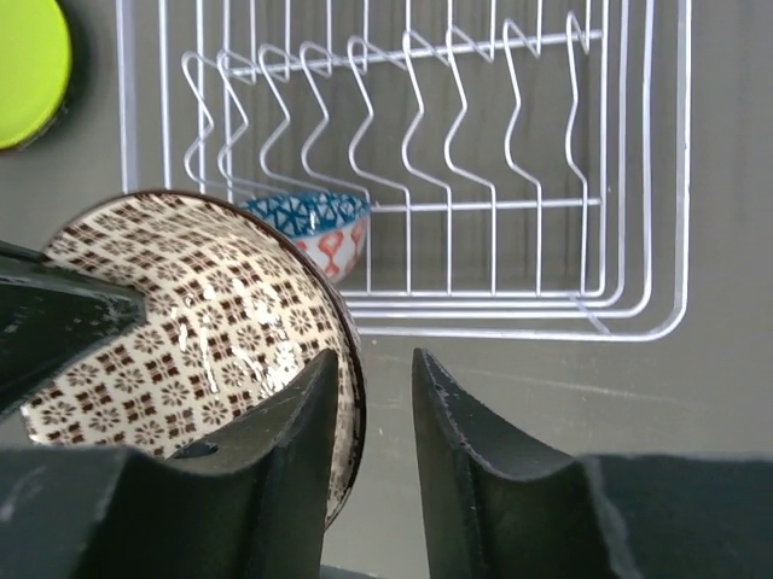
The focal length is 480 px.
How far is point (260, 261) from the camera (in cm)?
16.5
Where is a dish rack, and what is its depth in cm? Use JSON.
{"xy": [511, 135], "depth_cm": 33.8}
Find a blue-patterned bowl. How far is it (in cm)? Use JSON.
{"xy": [333, 238], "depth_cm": 26.3}
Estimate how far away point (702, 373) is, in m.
0.326
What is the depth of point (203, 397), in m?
0.186
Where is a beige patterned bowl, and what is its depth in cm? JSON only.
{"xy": [243, 310], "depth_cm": 17.9}
